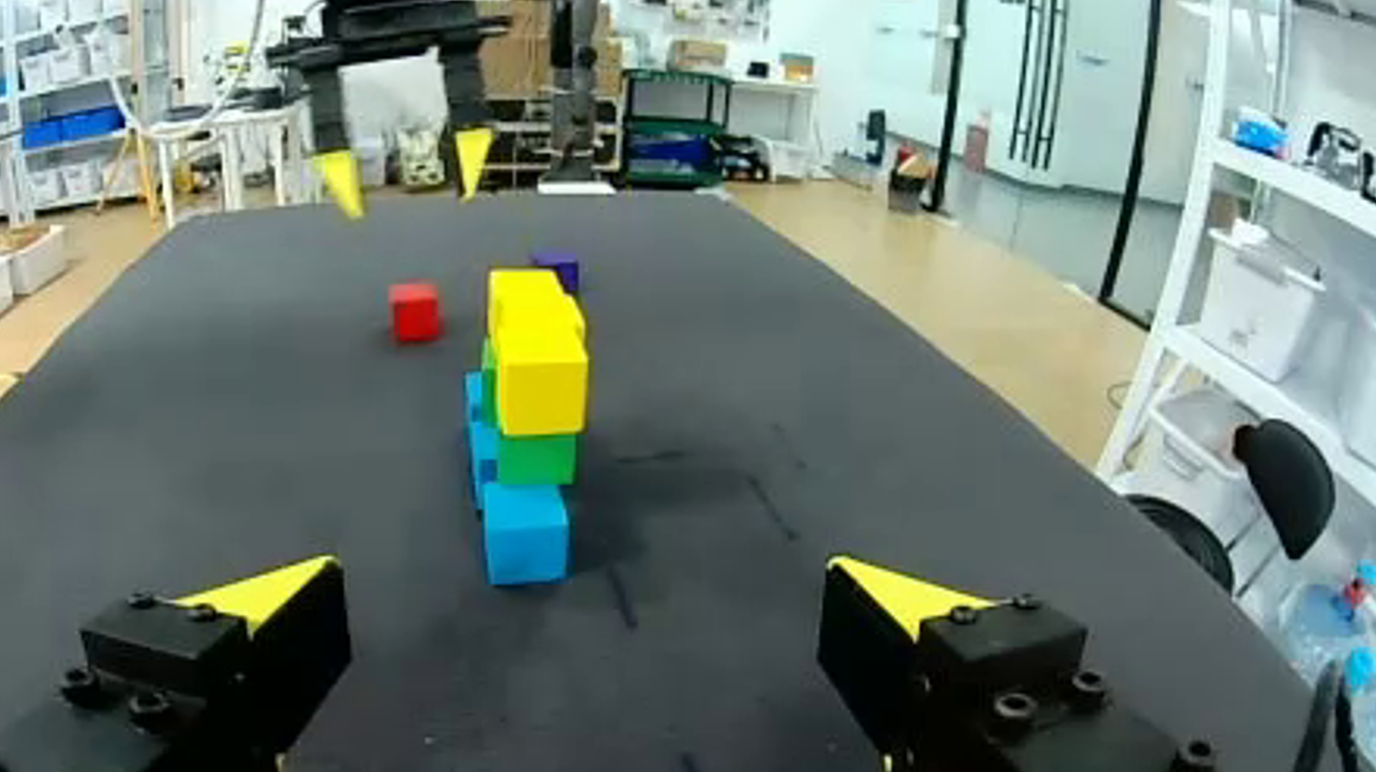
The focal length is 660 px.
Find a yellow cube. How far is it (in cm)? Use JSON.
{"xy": [542, 357], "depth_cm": 22.7}
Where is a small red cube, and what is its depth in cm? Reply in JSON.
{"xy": [417, 304], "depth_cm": 42.1}
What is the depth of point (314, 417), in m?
0.34
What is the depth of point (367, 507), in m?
0.28
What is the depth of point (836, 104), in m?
4.71
